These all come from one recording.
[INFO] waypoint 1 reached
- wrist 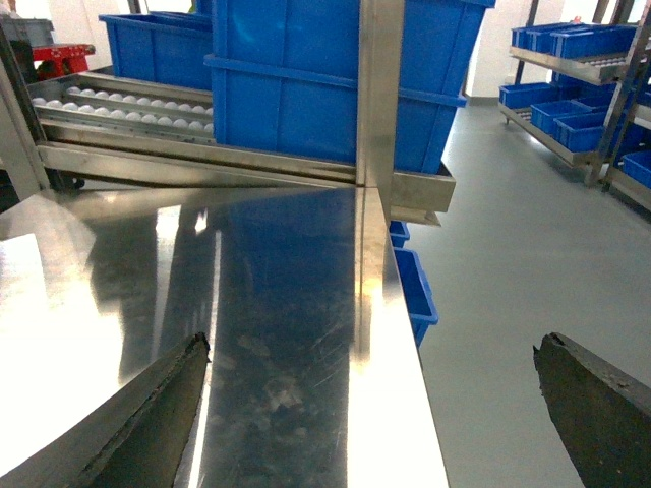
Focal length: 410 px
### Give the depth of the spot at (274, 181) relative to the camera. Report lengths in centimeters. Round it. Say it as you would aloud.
seventy-six centimetres

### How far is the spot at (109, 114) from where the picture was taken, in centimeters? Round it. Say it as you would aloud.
ninety-three centimetres

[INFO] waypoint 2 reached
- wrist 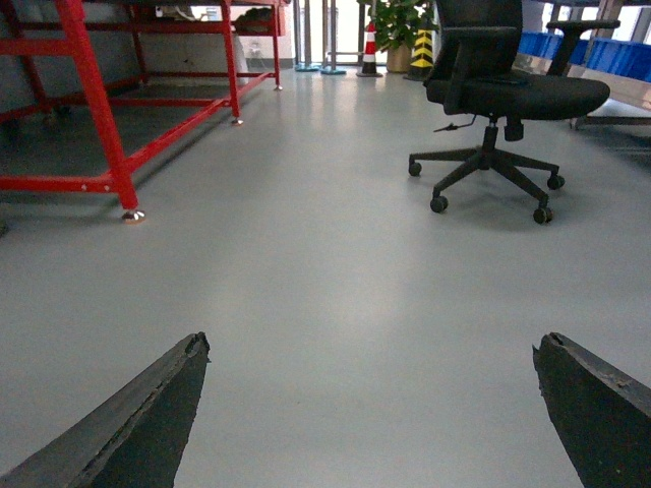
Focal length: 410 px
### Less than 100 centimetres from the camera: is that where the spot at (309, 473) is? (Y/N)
Y

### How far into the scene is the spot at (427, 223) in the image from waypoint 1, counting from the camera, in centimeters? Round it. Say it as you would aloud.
eighty-seven centimetres

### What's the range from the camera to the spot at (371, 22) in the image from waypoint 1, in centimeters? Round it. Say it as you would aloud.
sixty centimetres

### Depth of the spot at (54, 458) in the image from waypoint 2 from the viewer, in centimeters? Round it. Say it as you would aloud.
six centimetres

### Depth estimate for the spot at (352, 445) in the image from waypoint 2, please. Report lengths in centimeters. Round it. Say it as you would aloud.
seventy-one centimetres

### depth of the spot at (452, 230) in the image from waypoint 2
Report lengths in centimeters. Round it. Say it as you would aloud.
one hundred thirty-nine centimetres

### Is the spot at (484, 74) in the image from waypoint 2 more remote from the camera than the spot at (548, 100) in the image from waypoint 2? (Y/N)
Y

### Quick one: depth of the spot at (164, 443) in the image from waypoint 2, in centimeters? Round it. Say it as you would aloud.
eight centimetres

